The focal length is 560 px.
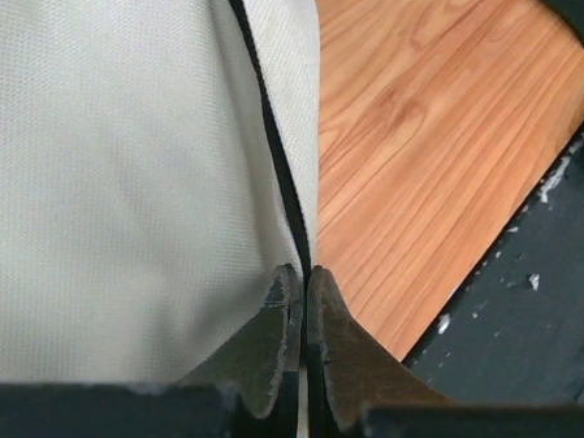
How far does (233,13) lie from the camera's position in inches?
6.18

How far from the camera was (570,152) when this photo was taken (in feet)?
0.75

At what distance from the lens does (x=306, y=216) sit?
0.16 meters

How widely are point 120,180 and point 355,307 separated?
0.288ft

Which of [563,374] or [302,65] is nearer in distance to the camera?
[302,65]

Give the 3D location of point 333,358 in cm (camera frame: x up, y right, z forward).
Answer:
(-2.2, 0.7, 8.9)

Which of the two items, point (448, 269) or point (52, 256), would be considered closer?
point (52, 256)

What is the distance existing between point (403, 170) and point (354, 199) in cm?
2.3

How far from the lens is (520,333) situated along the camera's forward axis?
208mm

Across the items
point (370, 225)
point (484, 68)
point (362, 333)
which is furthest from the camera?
point (484, 68)

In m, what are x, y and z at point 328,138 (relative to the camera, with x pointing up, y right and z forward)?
(0.028, 0.013, 0.195)

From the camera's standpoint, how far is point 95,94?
0.488 ft

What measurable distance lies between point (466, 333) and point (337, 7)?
0.416 feet

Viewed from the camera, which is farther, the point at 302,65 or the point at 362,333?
the point at 302,65

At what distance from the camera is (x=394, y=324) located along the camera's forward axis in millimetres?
194

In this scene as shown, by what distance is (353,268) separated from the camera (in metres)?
0.19

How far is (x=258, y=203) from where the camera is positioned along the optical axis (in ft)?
0.52

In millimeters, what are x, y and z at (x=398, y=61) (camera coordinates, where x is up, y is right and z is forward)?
(59, 40, 208)

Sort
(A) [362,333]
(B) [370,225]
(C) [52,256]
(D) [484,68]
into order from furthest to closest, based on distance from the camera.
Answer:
1. (D) [484,68]
2. (B) [370,225]
3. (C) [52,256]
4. (A) [362,333]

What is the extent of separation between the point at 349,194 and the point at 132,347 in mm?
87

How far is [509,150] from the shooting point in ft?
0.72

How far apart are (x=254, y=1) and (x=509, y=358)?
0.15 metres

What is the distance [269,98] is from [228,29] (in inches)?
0.91
